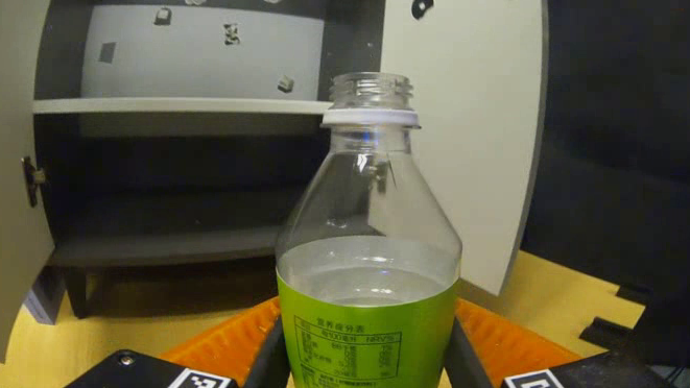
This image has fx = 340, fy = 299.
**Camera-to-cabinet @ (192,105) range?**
33.2 cm

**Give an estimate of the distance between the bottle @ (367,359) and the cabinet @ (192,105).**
34.1 cm

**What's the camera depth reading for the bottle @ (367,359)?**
9.5 cm

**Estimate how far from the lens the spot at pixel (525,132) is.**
26.0 cm

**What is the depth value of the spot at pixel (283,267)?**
10.6 cm

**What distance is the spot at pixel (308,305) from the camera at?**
9.8 cm

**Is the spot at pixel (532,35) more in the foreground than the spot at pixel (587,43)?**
yes

